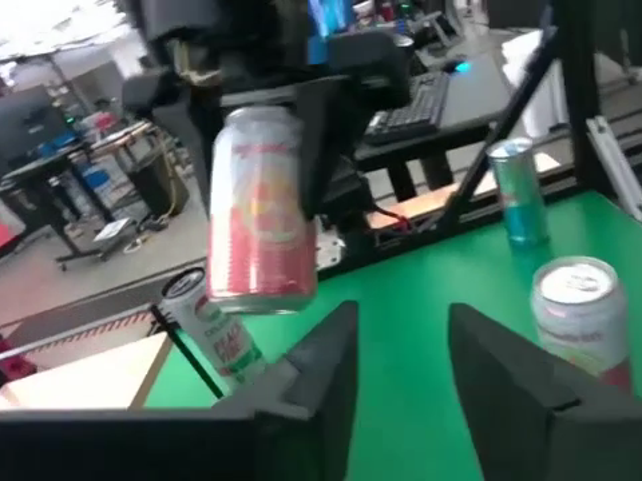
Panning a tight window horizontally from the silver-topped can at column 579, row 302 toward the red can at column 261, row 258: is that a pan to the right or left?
Left
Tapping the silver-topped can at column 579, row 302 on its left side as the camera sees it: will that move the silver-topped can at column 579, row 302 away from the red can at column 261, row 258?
Yes
